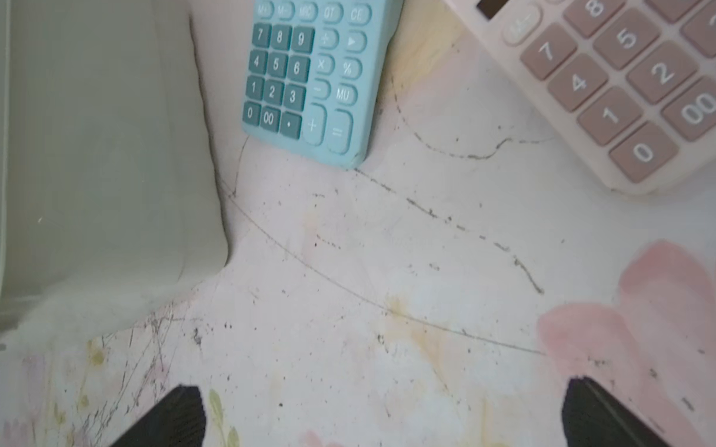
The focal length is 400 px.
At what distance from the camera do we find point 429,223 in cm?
21.0

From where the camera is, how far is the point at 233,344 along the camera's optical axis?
0.31m

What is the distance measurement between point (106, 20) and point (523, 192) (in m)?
0.30

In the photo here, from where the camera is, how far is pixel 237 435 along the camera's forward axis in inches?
11.78

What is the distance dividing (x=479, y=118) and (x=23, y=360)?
0.69 m

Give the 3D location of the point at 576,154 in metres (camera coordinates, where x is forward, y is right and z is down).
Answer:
(0.154, 0.089, -0.027)

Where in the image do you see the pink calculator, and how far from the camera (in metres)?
(674, 4), 0.130 metres

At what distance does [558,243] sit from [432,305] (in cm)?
6.9

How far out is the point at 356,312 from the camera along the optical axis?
23.8cm

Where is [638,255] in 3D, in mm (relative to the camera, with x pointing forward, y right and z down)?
(153, 112, 11)

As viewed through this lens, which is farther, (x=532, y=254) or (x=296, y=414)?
(x=296, y=414)

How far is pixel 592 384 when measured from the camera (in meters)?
0.09

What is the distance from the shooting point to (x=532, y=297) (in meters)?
0.18

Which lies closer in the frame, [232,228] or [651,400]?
[651,400]

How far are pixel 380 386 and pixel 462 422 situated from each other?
4.8cm

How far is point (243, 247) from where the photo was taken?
304 millimetres

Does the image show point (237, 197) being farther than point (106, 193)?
Yes

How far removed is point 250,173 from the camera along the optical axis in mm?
303
